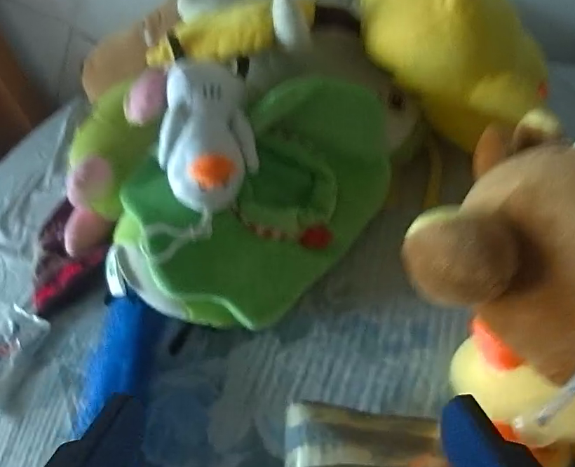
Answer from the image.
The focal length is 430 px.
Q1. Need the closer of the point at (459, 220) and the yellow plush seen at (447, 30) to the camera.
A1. The point at (459, 220)

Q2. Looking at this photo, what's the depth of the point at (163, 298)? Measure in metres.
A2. 0.293 m

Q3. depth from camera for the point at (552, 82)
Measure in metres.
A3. 0.458 m

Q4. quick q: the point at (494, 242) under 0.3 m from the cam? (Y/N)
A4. Y

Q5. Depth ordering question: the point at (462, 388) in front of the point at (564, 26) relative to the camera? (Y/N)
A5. Y

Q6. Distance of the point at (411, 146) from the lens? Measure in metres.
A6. 0.370 m

